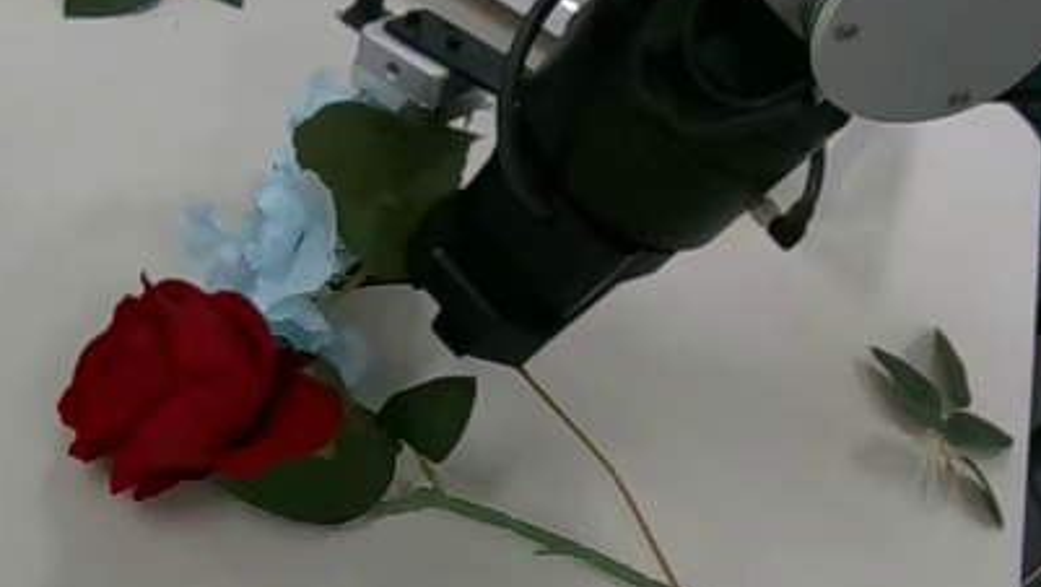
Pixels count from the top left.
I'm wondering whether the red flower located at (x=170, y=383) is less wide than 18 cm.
yes
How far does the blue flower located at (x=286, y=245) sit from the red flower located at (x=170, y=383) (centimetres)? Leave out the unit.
8.0
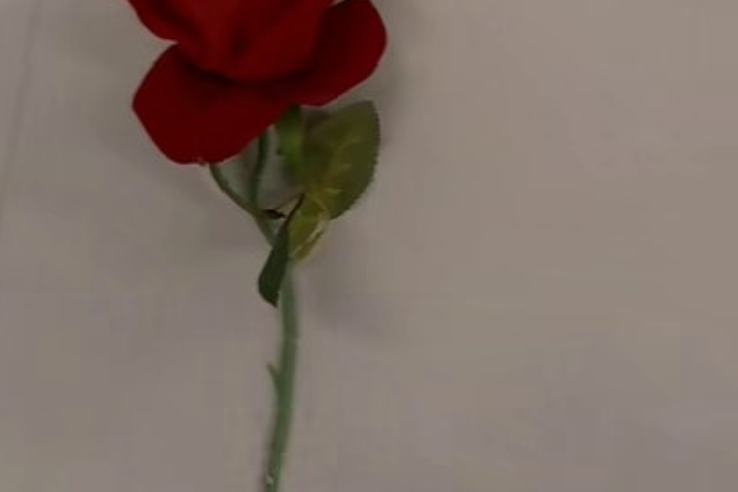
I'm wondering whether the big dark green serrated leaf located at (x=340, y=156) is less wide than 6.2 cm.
yes
